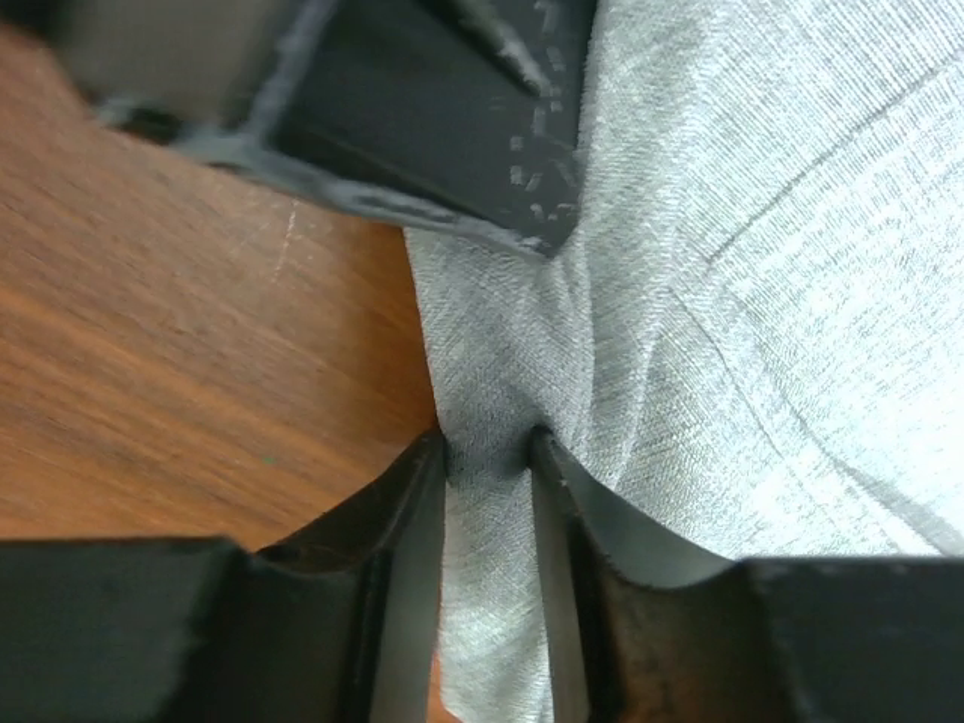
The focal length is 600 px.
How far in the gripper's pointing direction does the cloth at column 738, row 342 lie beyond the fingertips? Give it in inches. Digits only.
0.7
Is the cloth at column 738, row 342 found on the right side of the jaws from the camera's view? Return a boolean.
True
